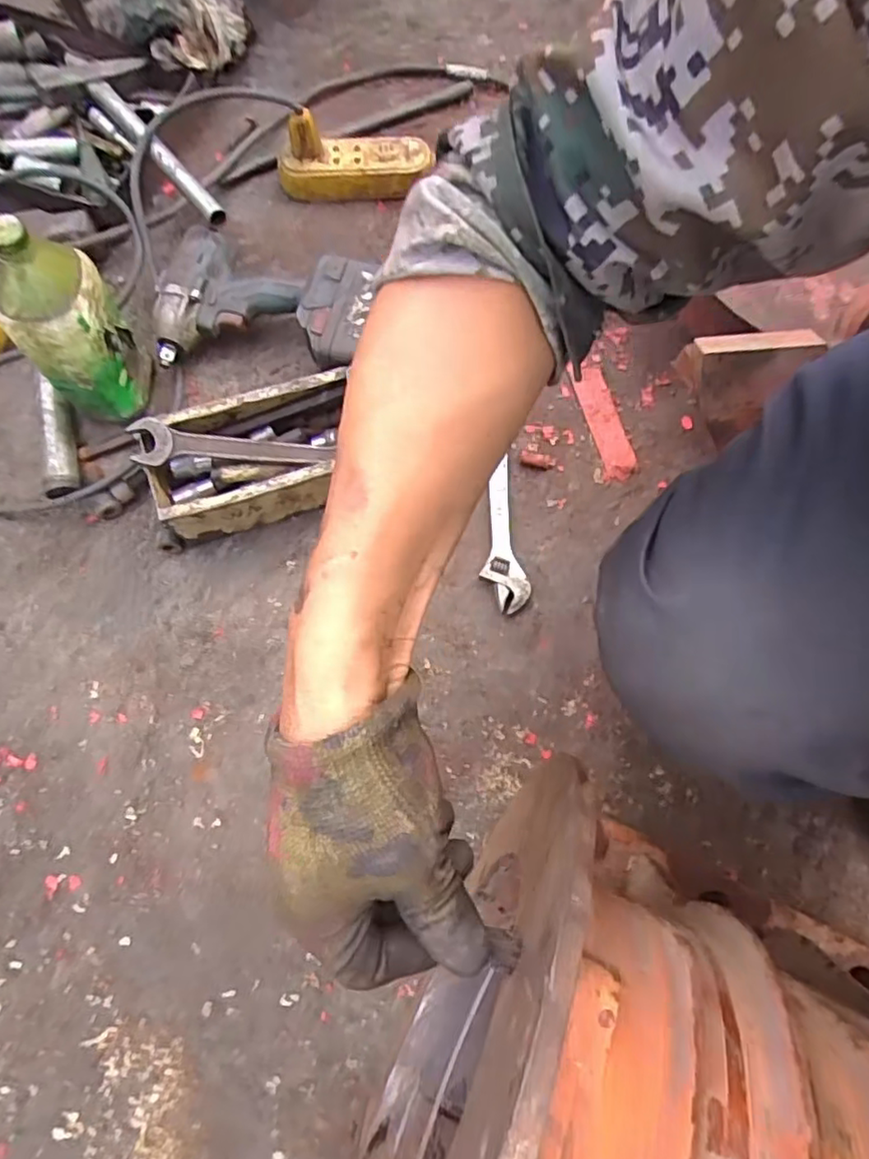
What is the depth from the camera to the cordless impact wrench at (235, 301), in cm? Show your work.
Opposite edges: (155, 297), (372, 297)
True size across the line of sight: about 22.5 cm
Size in the image = 372 - 155 = 217 px
Focal length: about 640 px
Distance = focal length * true size / size in the image = 640 * 22.5 / 217 = 66.4 cm
